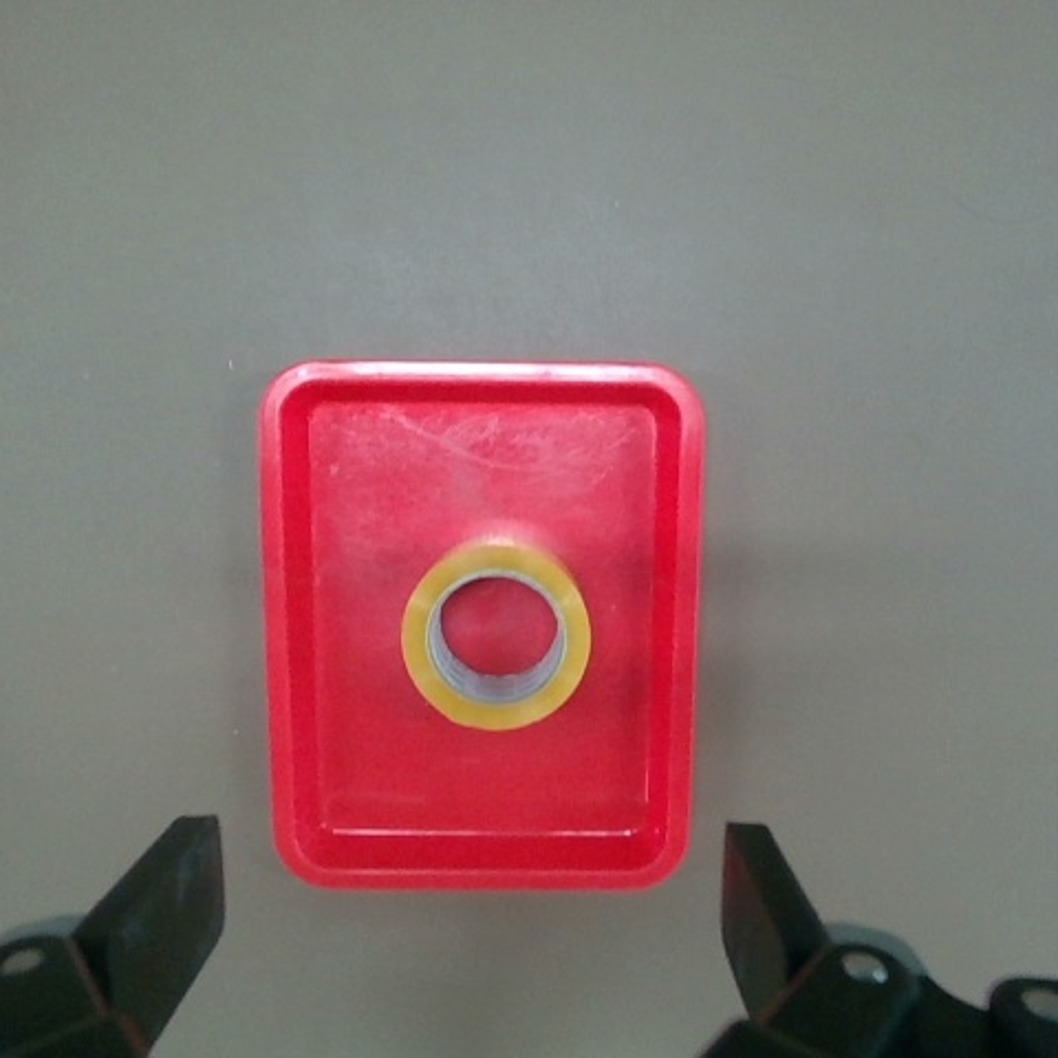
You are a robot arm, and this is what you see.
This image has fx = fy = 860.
Which would leave less of the scene visible when the robot holds it up to its camera, the red tray at (402, 468) or the tape?
the red tray

If told to leave out the narrower object, which of the tape or the red tray at (402, 468) would you keep?
the red tray

